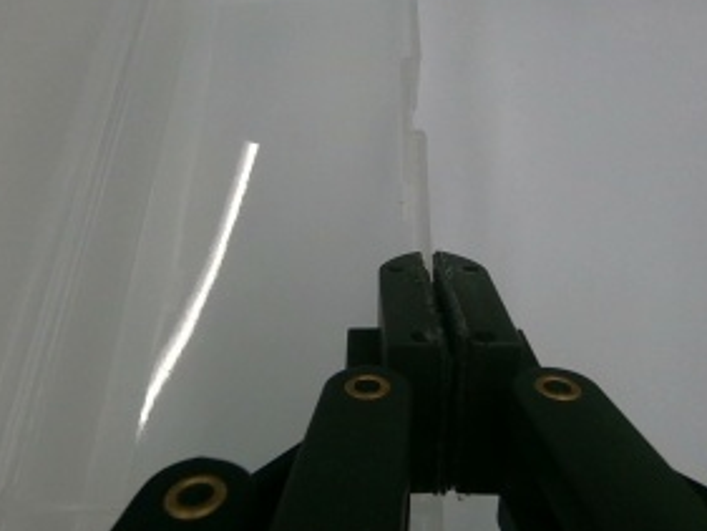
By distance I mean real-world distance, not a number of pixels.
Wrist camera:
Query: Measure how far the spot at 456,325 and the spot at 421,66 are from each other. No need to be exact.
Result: A string stretched from the spot at 456,325 to the spot at 421,66 would measure 13 centimeters.
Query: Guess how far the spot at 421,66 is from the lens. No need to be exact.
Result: From the lens, the spot at 421,66 is about 19 centimeters away.
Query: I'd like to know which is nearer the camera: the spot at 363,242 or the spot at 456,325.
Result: Of the two, the spot at 363,242 and the spot at 456,325, the one nearest the camera is the spot at 456,325.
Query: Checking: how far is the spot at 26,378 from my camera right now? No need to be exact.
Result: The z-distance from the camera to the spot at 26,378 is 17 centimeters.
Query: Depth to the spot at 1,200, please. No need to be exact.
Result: The spot at 1,200 is at a depth of 20 centimeters.
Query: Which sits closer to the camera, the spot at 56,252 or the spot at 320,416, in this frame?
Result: Of the spot at 56,252 and the spot at 320,416, the camera is closer to the spot at 320,416.
